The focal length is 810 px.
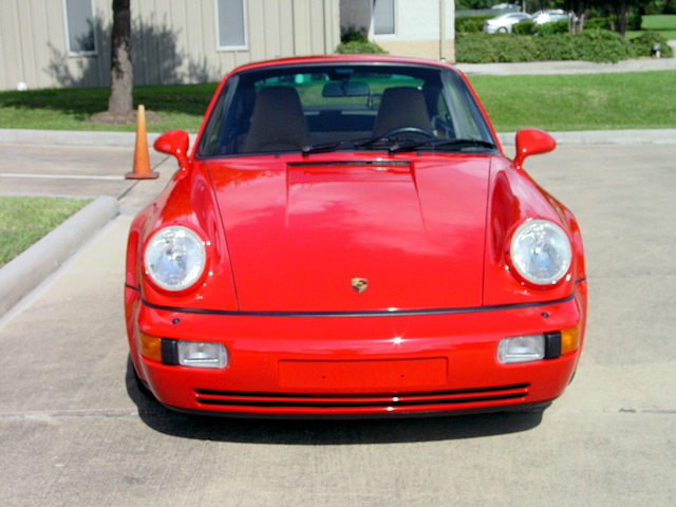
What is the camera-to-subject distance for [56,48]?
22.2m

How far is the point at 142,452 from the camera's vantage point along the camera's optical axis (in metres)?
3.03

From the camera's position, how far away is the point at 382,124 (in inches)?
163

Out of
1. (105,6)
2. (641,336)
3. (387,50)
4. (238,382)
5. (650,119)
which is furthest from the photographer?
(387,50)

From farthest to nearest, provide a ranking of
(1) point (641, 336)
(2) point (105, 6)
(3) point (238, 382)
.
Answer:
(2) point (105, 6)
(1) point (641, 336)
(3) point (238, 382)

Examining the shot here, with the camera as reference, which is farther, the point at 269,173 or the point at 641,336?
the point at 641,336

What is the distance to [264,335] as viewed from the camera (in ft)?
8.82

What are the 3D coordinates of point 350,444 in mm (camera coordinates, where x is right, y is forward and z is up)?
(46, 3057, -719)

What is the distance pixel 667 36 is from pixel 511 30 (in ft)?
28.9

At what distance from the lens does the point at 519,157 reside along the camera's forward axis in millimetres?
3984

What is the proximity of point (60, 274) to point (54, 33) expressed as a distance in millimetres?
18588

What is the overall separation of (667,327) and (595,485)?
5.90 feet

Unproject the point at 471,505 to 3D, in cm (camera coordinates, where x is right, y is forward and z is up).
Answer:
(44, 264, -82)

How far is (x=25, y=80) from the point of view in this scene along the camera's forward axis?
72.9ft

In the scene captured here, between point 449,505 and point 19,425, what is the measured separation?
1.77 m

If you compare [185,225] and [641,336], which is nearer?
[185,225]

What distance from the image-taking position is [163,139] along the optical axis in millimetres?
4234

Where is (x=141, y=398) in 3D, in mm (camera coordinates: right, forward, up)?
(-851, 3500, -628)

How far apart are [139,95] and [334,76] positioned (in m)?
14.5

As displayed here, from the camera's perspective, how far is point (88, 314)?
466cm

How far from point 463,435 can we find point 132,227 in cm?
165

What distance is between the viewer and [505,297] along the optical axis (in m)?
2.78

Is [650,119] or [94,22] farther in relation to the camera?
[94,22]
